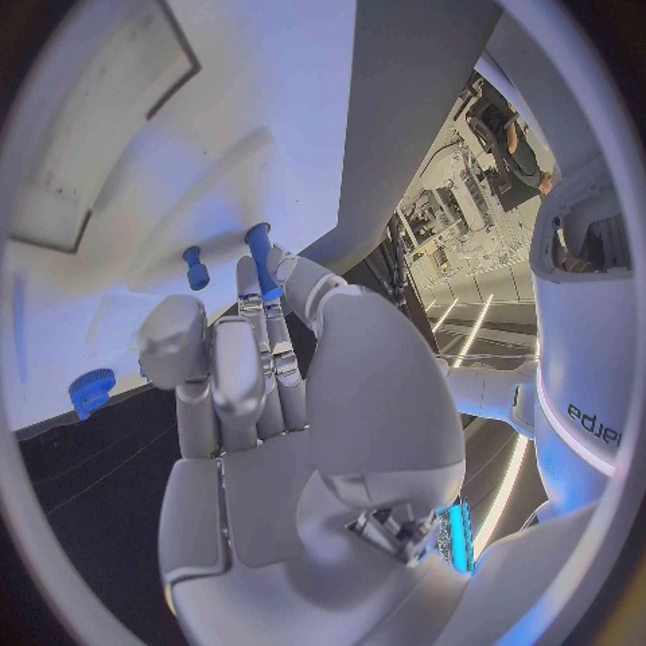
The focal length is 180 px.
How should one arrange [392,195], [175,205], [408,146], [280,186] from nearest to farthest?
[175,205] → [280,186] → [408,146] → [392,195]

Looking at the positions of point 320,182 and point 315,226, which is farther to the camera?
point 315,226

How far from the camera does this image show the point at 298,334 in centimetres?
65.4

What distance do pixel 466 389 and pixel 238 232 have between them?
472mm

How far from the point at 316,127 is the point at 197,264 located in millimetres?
96

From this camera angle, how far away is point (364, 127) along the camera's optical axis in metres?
0.10

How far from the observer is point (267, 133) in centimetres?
6.9

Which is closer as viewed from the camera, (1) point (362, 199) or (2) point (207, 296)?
(2) point (207, 296)

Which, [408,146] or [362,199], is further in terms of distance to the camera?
[362,199]

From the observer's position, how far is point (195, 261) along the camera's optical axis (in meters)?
0.10

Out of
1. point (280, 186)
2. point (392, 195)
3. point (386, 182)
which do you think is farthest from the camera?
point (392, 195)

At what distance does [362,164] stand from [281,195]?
0.08m

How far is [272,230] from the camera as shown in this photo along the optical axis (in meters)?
0.15

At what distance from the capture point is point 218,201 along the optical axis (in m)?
0.08

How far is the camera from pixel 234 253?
0.445ft

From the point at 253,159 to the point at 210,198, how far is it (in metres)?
0.03

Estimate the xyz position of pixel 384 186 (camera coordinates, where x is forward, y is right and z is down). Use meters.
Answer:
(0.202, 0.088, -0.141)

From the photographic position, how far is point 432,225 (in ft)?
10.09

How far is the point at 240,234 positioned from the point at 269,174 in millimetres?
45

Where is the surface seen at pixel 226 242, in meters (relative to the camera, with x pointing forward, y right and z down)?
(0.118, -0.065, -0.046)

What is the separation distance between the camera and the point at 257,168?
8.4 cm

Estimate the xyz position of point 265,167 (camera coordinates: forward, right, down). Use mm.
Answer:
(87, -29, -71)

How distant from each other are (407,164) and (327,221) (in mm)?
120
